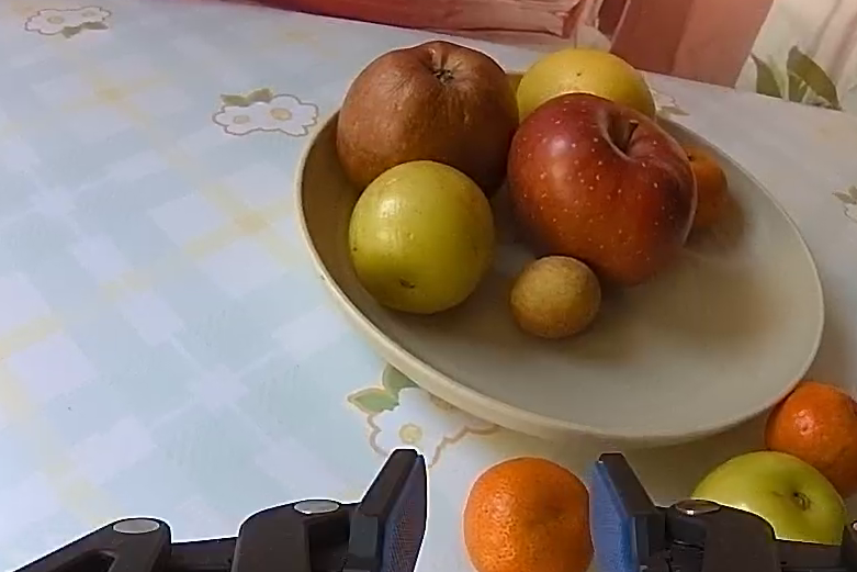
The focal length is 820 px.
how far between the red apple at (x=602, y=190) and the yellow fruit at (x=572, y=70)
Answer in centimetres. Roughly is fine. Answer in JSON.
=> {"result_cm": 8}
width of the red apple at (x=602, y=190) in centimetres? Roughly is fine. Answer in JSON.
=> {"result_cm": 6}
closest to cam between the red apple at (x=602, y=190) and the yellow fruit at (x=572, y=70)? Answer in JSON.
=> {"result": "red apple"}
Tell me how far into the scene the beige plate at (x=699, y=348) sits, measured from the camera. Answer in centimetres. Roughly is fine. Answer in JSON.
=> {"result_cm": 29}
